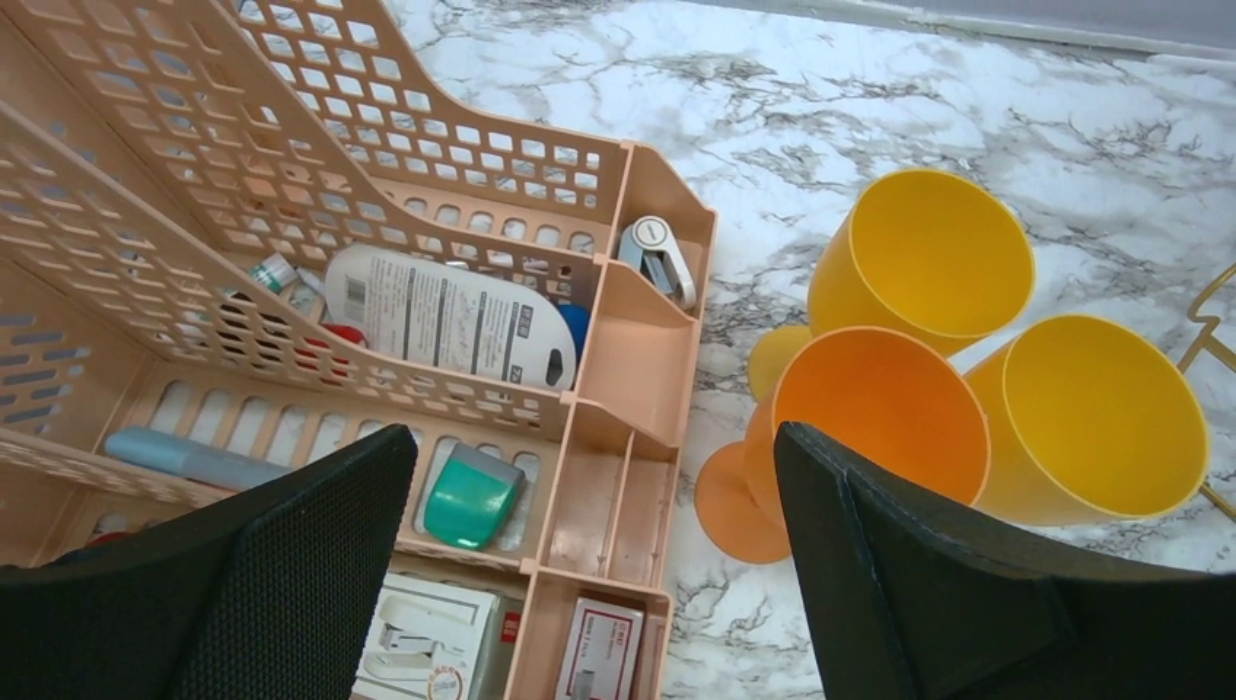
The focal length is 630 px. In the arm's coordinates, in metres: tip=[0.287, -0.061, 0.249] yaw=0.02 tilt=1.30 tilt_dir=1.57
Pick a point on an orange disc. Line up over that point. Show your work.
Orange disc: pixel (739, 528)
Where the gripper would land: (567, 559)
Offset right in the picture: about 0.102 m
Offset up in the picture: about 0.019 m
Picture right, in the arm's axes = (cos(yaw), sin(yaw)) = (cos(0.02), sin(0.02)) = (1.000, 0.020)
Picture up, in the arm's axes = (-sin(yaw), cos(yaw)) = (-0.020, 1.000)
Move = offset right * picture right + offset up * picture up = 0.102 * (1.000, 0.020) + 0.019 * (-0.020, 1.000) = (0.102, 0.021) m
Target = tip + move = (0.287, -0.061) + (0.102, 0.021) = (0.389, -0.040) m
Distance to move = sqrt(0.102^2 + 0.021^2) = 0.104 m
Lined up already (within 0.02 m)? 0.104 >= 0.02, so no
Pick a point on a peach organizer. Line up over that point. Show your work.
Peach organizer: pixel (229, 137)
Where the gripper would land: (567, 559)
Offset right in the picture: about -0.172 m
Offset up in the picture: about 0.177 m
Picture right, in the arm's axes = (cos(yaw), sin(yaw)) = (cos(0.02), sin(0.02)) = (1.000, 0.020)
Picture up, in the arm's axes = (-sin(yaw), cos(yaw)) = (-0.020, 1.000)
Move = offset right * picture right + offset up * picture up = -0.172 * (1.000, 0.020) + 0.177 * (-0.020, 1.000) = (-0.176, 0.174) m
Target = tip + move = (0.287, -0.061) + (-0.176, 0.174) = (0.111, 0.113) m
Distance to move = sqrt((-0.176)^2 + 0.174^2) = 0.247 m
Lined up already (within 0.02 m)? 0.247 >= 0.02, so no
